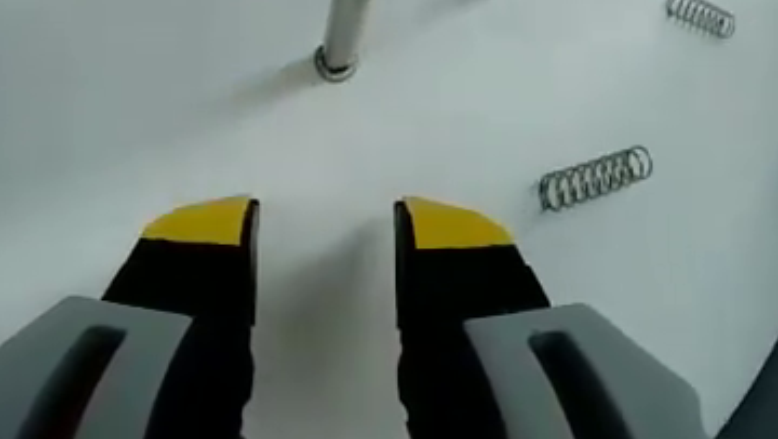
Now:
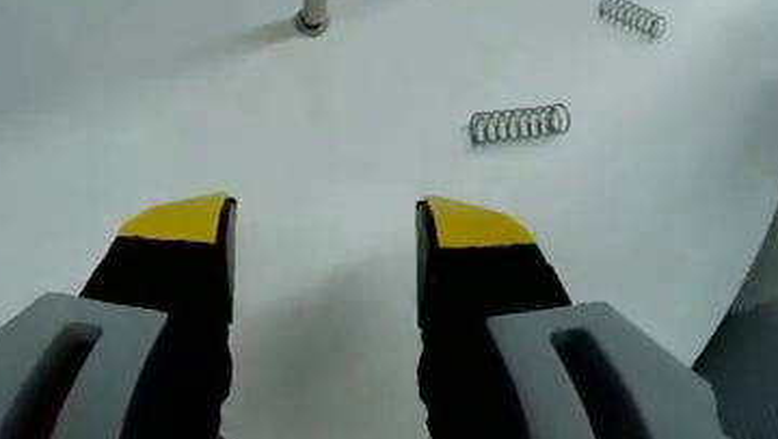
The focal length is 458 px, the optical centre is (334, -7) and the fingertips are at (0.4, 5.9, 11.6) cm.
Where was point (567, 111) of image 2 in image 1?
[648, 154]
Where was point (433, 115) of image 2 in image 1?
[489, 159]
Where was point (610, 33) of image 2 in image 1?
[678, 36]
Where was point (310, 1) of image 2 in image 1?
[334, 42]
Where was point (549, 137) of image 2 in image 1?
[629, 186]
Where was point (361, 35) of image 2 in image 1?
[401, 64]
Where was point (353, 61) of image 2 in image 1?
[393, 99]
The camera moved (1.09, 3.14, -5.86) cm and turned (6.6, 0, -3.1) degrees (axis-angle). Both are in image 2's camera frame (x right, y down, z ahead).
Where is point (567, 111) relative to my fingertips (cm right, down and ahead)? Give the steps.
Match in image 1: (648, 154)
Lens distortion: too large to triangulate
Depth ≈ 21.2 cm
Right of the camera ≈ 12.2 cm
Down from the camera ≈ 6.2 cm
From the fingertips = (right, down, depth) - fingertips = (12.2, 6.2, 21.2) - (0.4, 5.9, 11.6) = (11.8, 0.3, 9.6) cm
Is that point where the fingertips would close? no
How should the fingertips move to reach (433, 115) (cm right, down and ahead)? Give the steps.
Match in image 1: (489, 159)
Lens distortion: too large to triangulate
Depth ≈ 20.7 cm
Right of the camera ≈ 4.7 cm
Down from the camera ≈ 5.8 cm
From the fingertips = (right, down, depth) - fingertips = (4.7, 5.8, 20.7) - (0.4, 5.9, 11.6) = (4.3, -0.1, 9.1) cm
Is that point where the fingertips would close? no
